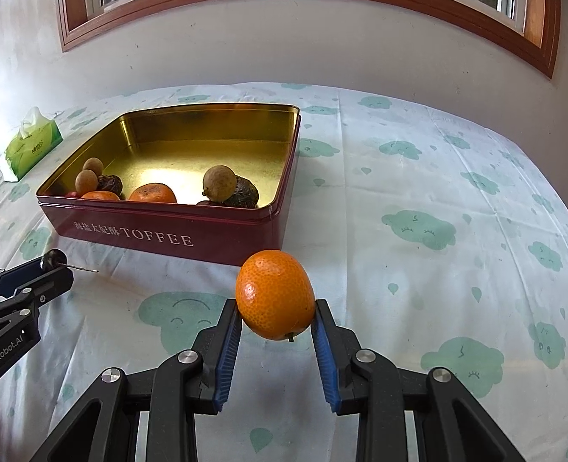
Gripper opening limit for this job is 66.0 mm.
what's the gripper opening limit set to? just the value 66.0 mm
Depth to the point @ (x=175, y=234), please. about 6.3 inches
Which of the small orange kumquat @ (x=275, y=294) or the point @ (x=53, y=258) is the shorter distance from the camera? the small orange kumquat
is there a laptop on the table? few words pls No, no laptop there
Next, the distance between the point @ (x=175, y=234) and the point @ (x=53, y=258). about 4.1 inches
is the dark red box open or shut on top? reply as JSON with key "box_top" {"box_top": "open"}
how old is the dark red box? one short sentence The photo can't show how old the box is.
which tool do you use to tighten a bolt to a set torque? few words A torque wrench
